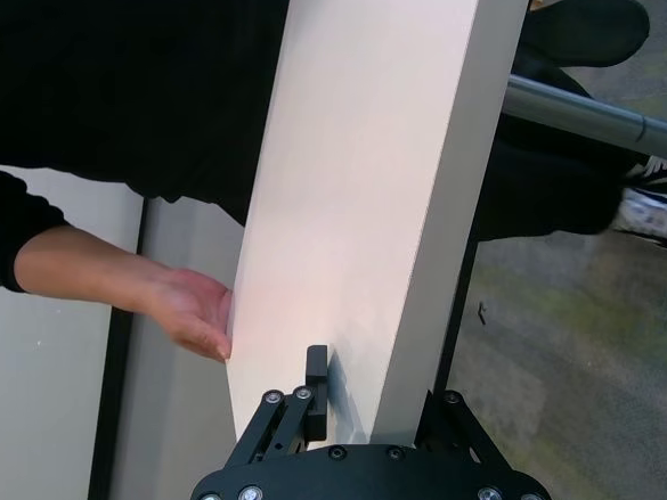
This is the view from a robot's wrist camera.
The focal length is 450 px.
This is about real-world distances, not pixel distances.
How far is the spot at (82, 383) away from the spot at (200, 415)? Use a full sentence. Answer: The 3D distance between the spot at (82, 383) and the spot at (200, 415) comes to 35.7 centimeters.
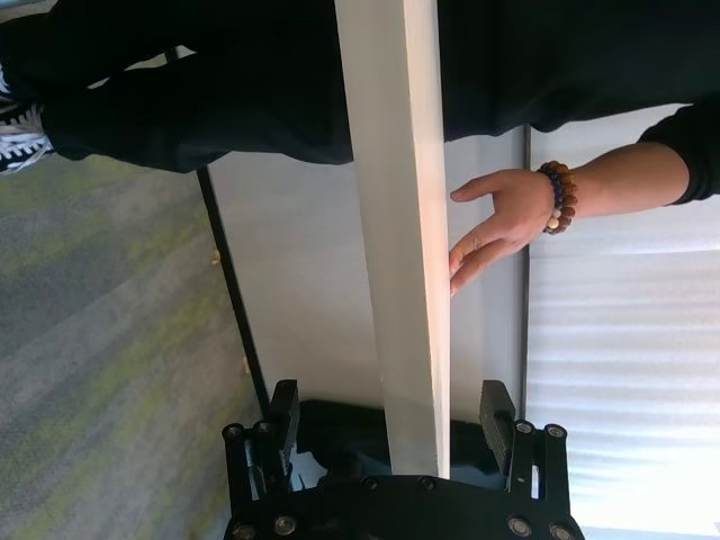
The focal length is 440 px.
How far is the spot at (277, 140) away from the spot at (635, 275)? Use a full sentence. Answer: The 3D distance between the spot at (277, 140) and the spot at (635, 275) comes to 114.4 centimeters.
